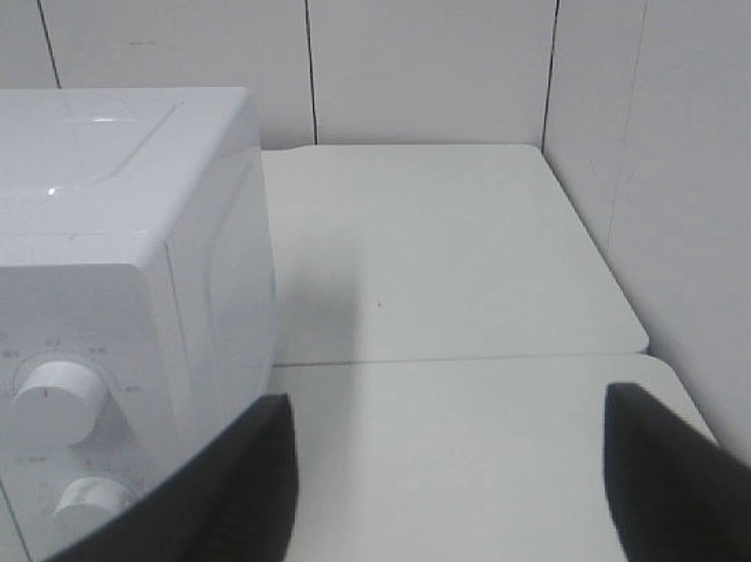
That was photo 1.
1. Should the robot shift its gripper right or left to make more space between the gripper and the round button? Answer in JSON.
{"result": "right"}
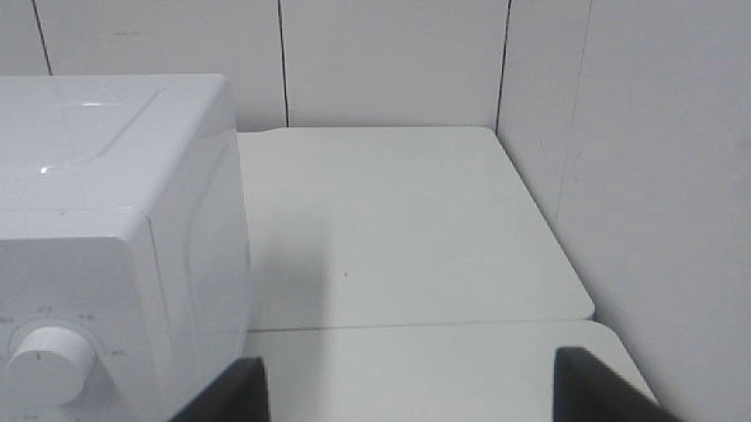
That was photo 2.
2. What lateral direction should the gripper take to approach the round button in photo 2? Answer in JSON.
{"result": "left"}
